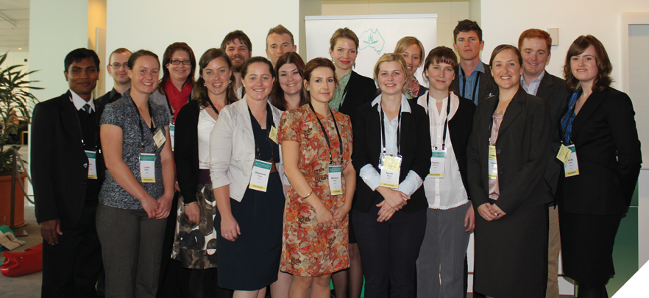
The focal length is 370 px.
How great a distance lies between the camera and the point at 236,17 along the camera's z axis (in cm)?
456

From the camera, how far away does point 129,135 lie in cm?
227

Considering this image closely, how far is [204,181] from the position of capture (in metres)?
2.47

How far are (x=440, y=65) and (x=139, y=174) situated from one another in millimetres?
2061

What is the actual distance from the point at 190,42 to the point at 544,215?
4185 mm

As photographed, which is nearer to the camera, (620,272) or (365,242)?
(365,242)

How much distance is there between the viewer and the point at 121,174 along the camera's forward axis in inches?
87.0

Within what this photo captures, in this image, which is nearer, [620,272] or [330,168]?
[330,168]

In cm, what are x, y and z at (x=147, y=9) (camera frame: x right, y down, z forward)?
(-218, -172, 459)

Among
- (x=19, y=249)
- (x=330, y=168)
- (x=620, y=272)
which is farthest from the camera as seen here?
(x=19, y=249)

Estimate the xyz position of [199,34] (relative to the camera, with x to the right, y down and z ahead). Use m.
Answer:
(-1.54, -1.42, 4.61)

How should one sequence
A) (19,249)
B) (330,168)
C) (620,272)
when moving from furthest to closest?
(19,249) → (620,272) → (330,168)

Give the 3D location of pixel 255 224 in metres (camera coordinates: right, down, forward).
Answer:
(-0.40, 0.43, 2.14)

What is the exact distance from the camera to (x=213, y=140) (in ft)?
7.11

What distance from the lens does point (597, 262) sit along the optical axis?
2.39m

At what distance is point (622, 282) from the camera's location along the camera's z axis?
11.2 feet

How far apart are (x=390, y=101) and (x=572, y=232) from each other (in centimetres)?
151

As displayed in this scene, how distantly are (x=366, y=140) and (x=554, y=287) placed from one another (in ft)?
6.60

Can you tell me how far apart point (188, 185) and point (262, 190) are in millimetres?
588

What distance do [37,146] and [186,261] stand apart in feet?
4.04

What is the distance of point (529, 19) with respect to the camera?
13.1 feet

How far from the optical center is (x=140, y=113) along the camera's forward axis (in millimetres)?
2371

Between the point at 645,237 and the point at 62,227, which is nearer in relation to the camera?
the point at 62,227
